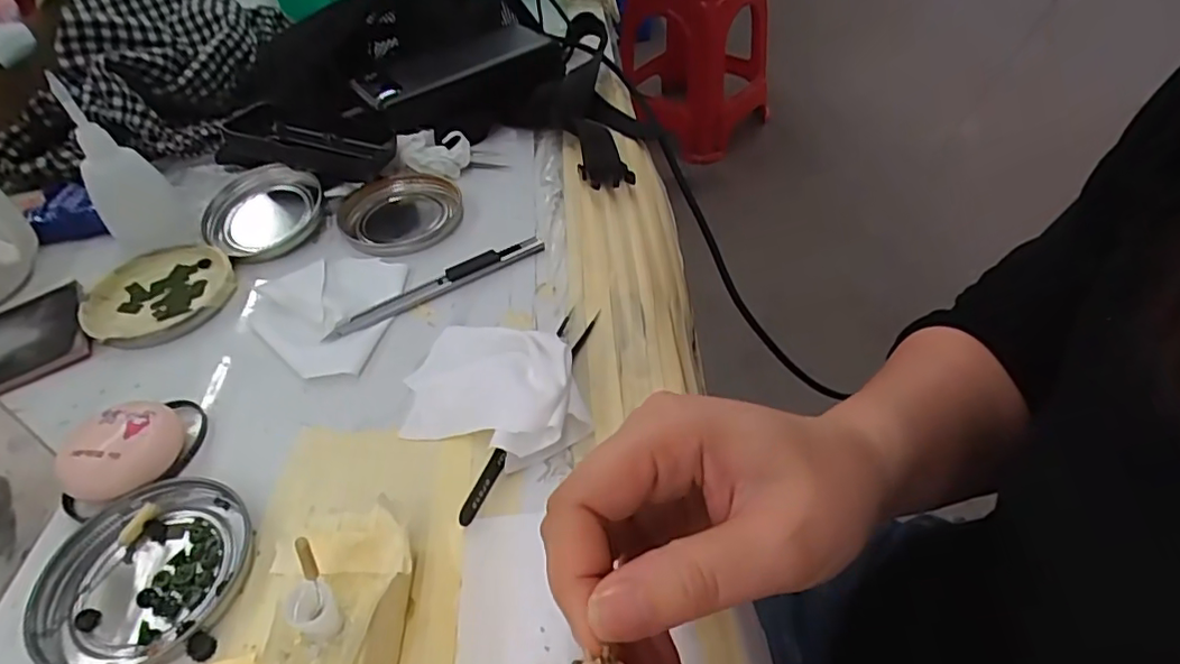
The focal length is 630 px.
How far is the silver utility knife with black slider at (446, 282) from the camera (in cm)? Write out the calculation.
Opposite edges: (324, 336), (540, 239)
Physical size ≈ 13.6 cm
Apparent size = √((540 − 324)² + (336 − 239)²) = 237 px
Depth = focal length × physical size / apparent size = 630 × 13.6 / 237 = 36.2 cm
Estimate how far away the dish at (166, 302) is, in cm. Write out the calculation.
Opposite edges: (83, 331), (229, 258)
Physical size ≈ 9.5 cm
Apparent size = √((229 − 83)² + (331 − 258)²) = 163 px
Depth = focal length × physical size / apparent size = 630 × 9.5 / 163 = 36.7 cm
